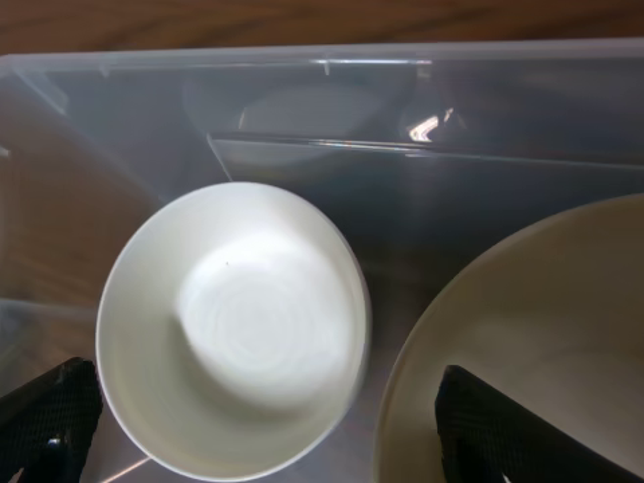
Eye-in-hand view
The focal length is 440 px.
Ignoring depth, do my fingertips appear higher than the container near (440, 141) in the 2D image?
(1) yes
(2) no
2
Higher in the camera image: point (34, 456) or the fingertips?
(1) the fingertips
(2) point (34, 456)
1
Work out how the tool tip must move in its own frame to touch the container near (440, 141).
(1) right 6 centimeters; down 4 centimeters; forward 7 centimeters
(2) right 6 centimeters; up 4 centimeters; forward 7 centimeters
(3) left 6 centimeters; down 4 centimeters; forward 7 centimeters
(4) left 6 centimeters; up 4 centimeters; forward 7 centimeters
2
